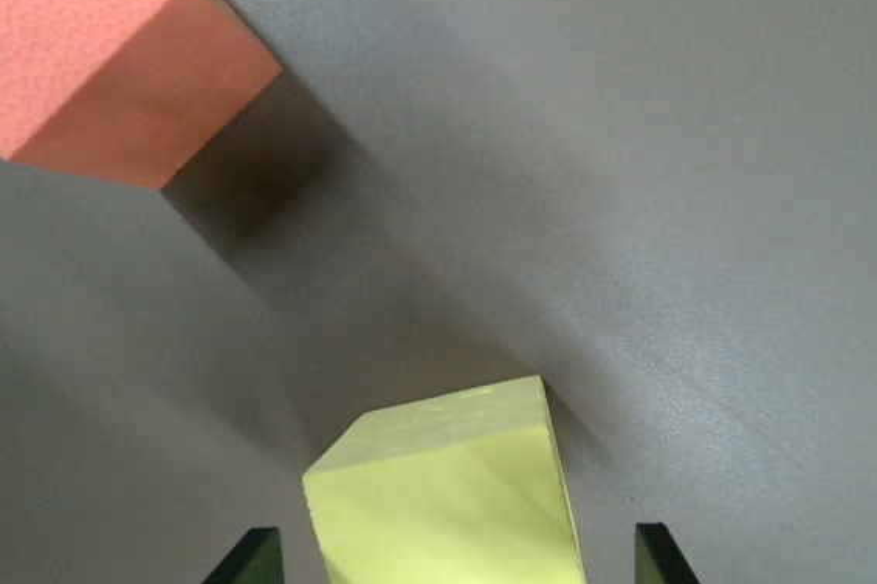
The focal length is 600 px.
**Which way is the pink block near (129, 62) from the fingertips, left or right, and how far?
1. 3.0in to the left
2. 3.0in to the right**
1.

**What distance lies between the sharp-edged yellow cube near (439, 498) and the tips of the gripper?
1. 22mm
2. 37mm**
1.

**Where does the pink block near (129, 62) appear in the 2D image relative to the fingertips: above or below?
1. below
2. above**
2.

